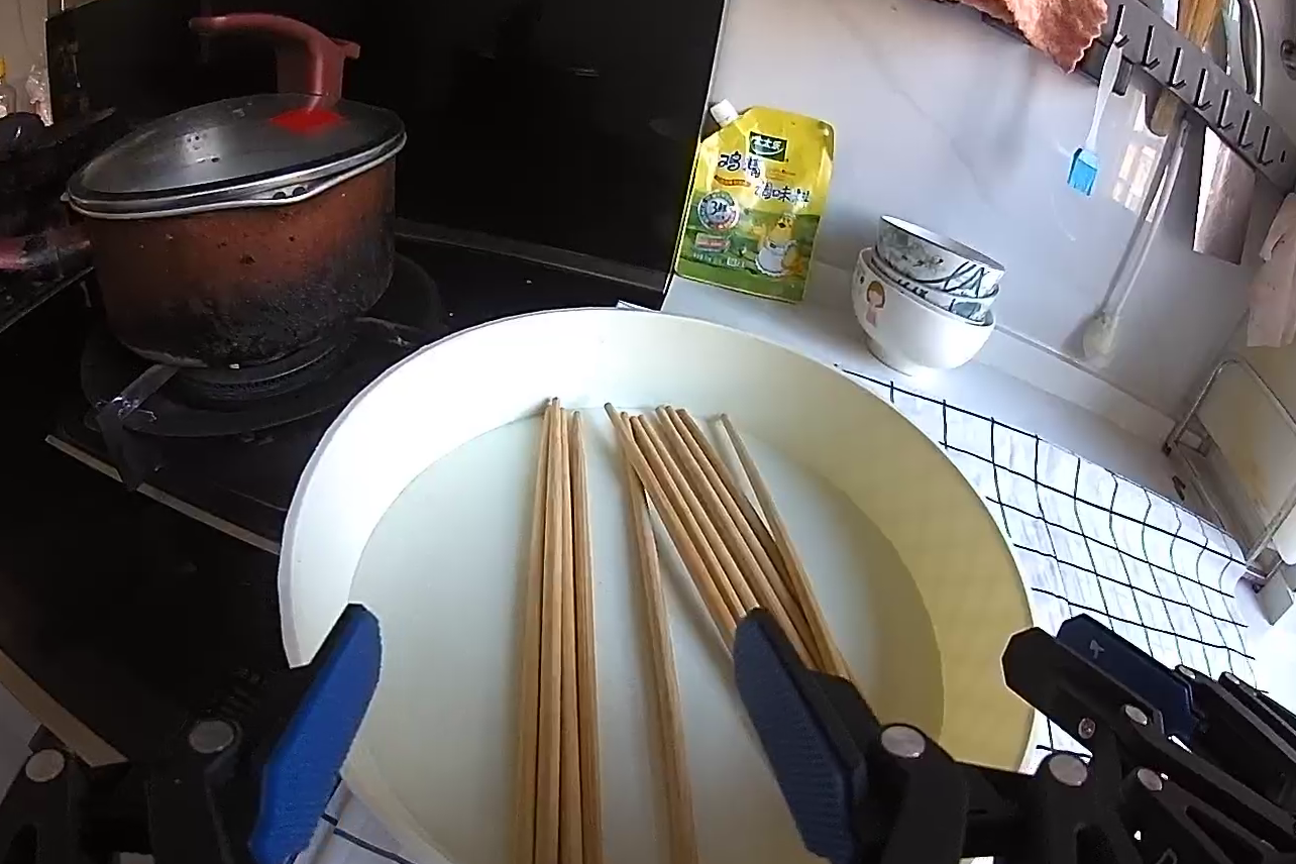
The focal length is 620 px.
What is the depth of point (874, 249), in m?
0.458
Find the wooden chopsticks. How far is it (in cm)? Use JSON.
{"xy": [560, 648], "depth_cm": 22.2}
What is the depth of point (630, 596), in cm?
24.9
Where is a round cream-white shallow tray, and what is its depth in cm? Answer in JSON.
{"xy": [318, 487], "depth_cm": 20.3}
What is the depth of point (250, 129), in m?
0.237
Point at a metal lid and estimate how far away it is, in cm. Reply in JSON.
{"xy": [206, 152], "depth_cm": 22.6}
